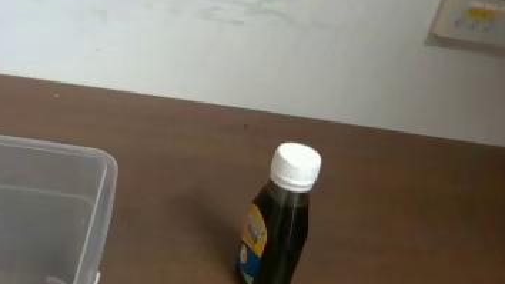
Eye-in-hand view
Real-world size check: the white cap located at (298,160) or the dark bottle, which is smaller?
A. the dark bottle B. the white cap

B

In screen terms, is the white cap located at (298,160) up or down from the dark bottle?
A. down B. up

B

